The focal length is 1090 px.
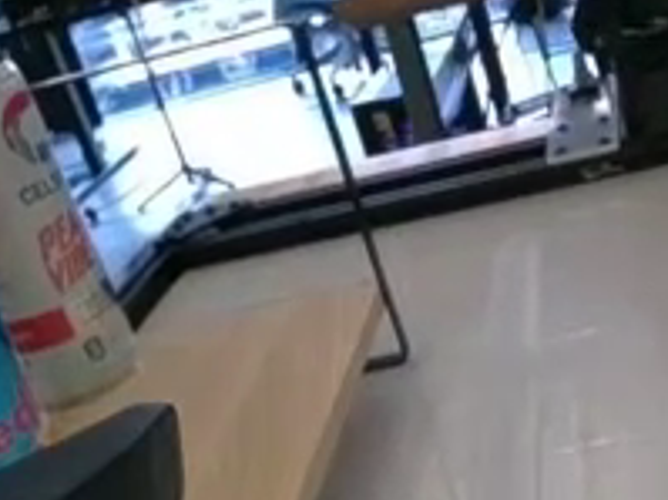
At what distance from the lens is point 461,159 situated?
0.813m

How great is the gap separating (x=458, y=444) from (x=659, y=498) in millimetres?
107

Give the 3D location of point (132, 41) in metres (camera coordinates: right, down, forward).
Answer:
(-0.686, -0.726, 3.925)

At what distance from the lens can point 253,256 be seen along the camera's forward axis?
2.635 ft

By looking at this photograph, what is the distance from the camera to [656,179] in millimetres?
720

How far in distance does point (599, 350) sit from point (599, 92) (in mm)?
365

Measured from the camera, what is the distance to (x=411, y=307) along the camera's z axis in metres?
0.641

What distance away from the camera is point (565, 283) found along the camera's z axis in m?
0.606

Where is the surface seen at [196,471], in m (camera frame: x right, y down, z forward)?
(-0.052, 0.087, 0.433)

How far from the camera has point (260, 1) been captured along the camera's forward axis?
3819 mm

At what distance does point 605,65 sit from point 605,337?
0.845 ft

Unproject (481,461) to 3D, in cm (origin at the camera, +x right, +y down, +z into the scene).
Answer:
(6.5, 9.2, 46.5)

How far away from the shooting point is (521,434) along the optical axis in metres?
0.472

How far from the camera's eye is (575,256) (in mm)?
637

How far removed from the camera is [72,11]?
3899 millimetres
